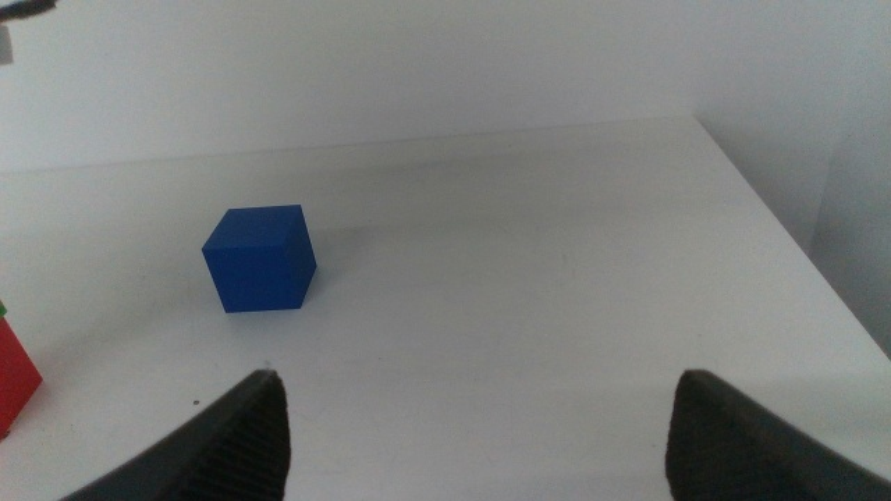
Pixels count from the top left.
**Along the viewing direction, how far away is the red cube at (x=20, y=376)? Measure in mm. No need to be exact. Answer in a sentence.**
Looking through the camera, the red cube at (x=20, y=376) is about 359mm away.

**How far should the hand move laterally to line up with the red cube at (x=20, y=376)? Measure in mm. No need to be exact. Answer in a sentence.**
The sideways correction needed to align the end effector with the red cube at (x=20, y=376) is 250mm to the left.

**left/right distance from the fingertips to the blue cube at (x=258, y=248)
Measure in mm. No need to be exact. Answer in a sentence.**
With respect to the gripper tips, the lateral displacement of the blue cube at (x=258, y=248) is 124mm to the left.

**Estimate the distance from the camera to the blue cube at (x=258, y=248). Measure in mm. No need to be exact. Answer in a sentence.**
Looking through the camera, the blue cube at (x=258, y=248) is about 390mm away.

